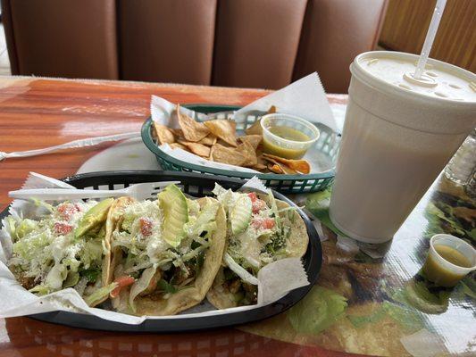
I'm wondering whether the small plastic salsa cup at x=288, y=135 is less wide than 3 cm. Nope
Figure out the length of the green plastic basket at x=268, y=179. Approximately 21.2 cm
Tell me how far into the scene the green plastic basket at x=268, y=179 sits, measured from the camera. Approximately 58.3 cm
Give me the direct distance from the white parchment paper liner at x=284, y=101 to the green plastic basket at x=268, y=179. Approximately 19.5 cm
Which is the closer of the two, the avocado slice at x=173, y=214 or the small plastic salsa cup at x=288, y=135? The avocado slice
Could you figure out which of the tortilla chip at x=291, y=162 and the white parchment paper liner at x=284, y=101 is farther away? The white parchment paper liner
